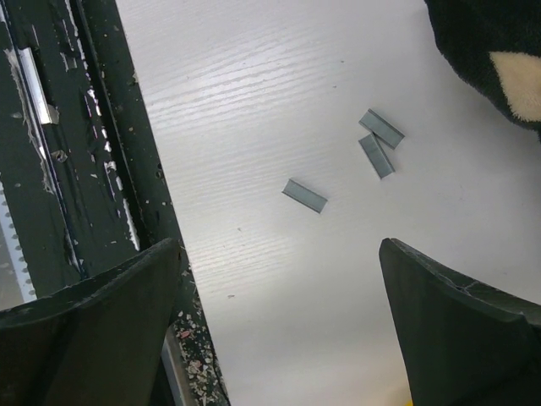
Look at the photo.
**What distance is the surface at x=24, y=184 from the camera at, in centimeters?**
Around 34.1 centimeters

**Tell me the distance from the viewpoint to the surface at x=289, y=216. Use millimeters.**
Around 308 millimeters

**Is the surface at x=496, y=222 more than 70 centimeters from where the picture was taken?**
No

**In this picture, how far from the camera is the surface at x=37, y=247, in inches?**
Around 13.5 inches

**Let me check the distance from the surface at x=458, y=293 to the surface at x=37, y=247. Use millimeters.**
Around 366 millimeters

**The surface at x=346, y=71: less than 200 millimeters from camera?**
No

